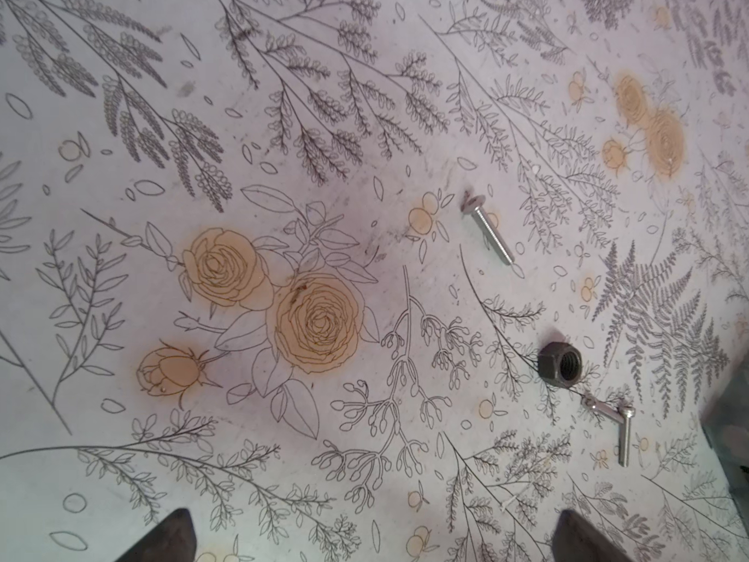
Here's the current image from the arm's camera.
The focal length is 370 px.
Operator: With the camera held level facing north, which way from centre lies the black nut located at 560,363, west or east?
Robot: east
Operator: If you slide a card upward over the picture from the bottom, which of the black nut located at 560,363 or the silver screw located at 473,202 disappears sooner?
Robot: the black nut
